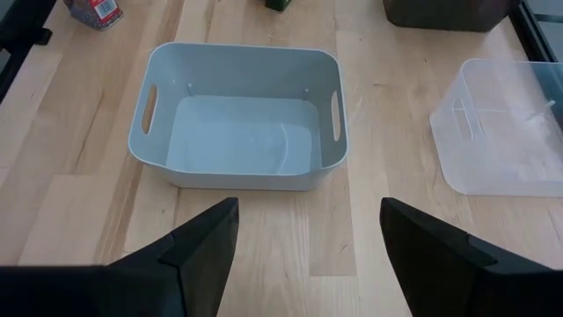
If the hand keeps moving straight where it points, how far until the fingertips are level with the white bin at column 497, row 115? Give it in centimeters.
Around 28.4 cm to go.

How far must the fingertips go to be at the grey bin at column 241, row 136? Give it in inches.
It measures 9.7 in.

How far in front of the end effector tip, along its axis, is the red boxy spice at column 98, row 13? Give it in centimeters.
32.5 cm from the fingertips.

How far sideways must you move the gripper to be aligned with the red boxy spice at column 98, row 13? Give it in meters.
Roughly 0.259 m left for the red boxy spice at column 98, row 13.

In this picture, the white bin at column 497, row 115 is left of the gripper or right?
Right.

